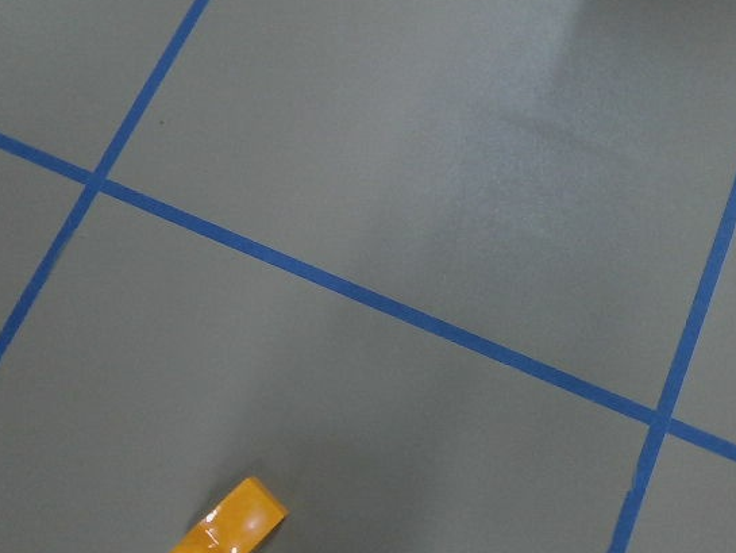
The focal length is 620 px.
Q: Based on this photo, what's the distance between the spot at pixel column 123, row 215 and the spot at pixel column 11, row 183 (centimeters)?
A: roughly 8.3 centimeters
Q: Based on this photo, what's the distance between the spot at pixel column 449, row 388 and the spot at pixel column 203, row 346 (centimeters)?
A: roughly 15.9 centimeters
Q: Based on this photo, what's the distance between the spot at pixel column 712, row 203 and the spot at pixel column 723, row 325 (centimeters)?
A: roughly 8.2 centimeters
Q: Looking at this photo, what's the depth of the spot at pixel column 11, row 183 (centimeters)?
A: roughly 43.4 centimeters
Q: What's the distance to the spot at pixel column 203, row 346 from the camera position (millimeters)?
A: roughly 402 millimeters
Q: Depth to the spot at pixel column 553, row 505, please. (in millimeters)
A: roughly 370 millimeters
